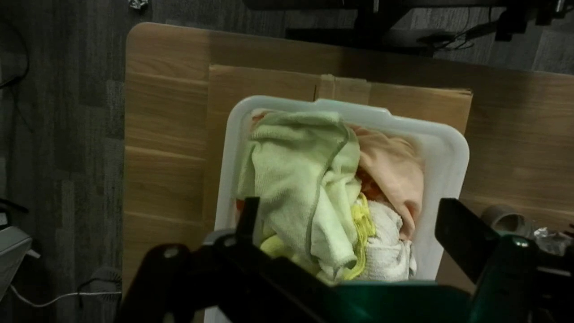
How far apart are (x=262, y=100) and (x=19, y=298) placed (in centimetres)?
215.2

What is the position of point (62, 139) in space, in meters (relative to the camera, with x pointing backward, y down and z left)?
(-1.559, -0.112, 1.068)

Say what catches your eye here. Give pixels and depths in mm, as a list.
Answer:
- peach cloth (390, 161): 394 mm
- white cloth (386, 244): 380 mm
- pale green cloth (291, 170): 365 mm

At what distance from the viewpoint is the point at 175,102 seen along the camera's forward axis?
28.64 inches

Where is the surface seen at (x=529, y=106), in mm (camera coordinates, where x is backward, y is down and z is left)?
(-675, -116, -494)

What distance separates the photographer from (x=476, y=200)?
0.725 meters

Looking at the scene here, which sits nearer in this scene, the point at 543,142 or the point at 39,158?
the point at 543,142

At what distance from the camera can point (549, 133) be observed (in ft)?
2.242

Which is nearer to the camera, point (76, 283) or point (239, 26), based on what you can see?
point (239, 26)

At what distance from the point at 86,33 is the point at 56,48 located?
0.531 feet

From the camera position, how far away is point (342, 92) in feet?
1.448

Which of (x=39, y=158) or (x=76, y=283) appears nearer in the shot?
(x=39, y=158)

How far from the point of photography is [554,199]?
71.3cm

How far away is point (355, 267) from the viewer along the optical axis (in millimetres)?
380

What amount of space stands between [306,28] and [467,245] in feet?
4.497

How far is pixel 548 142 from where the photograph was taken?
688 millimetres

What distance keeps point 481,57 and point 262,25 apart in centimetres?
90.0

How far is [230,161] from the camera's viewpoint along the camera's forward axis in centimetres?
37.5
